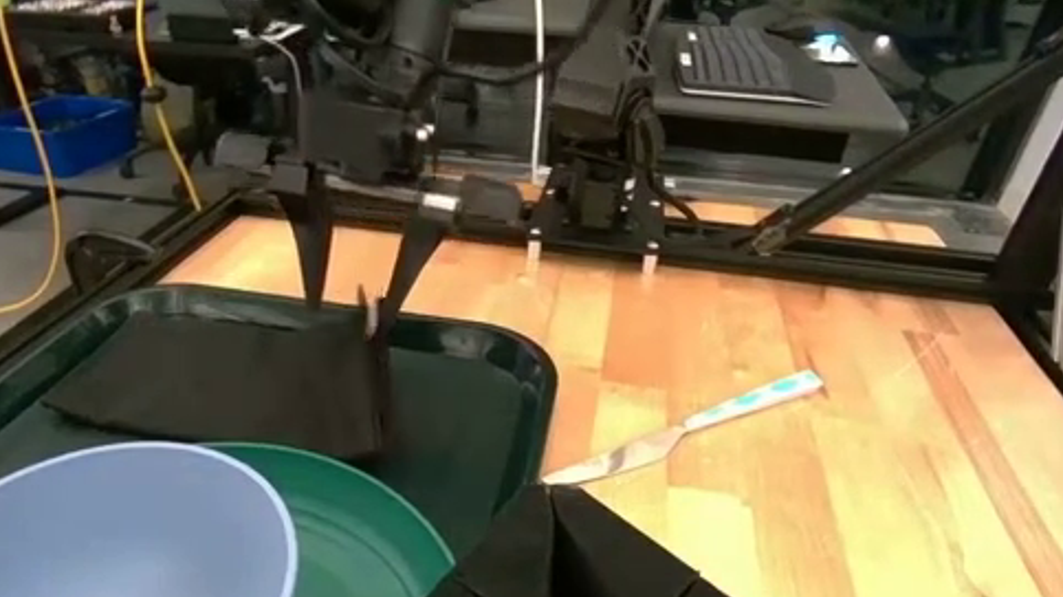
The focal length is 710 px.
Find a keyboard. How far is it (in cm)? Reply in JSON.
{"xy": [740, 64], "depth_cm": 97.7}
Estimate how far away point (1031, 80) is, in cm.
52.3
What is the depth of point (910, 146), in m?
0.571
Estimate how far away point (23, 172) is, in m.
3.029
